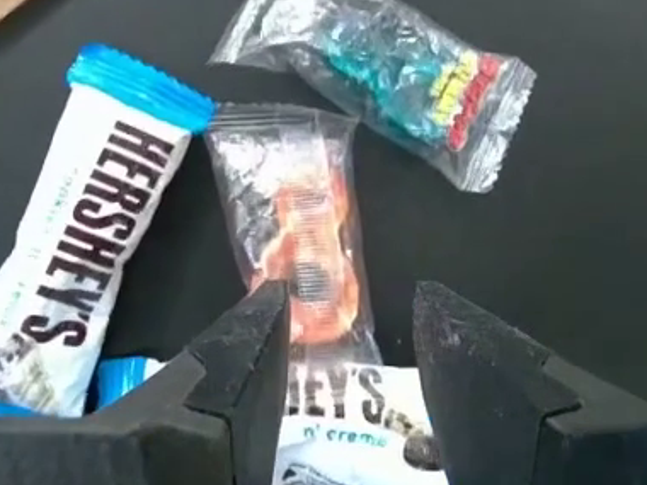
Can you tell me the distance from the gripper's fingers to the blue-and-white bar seen at (82, 278), in inches? Leave out the unit. 2.4
if the hand moves 0.5 in straight ahead, does it still fall short of the orange-and-silver sweet seen at (302, 235)
Write 1 for yes and 0 for no. 1
Across and up/down, how far is the orange-and-silver sweet seen at (302, 235) from where the TCP is pointing, in inches? Leave out the unit. Positive means left and up. [0.4, 0.2]
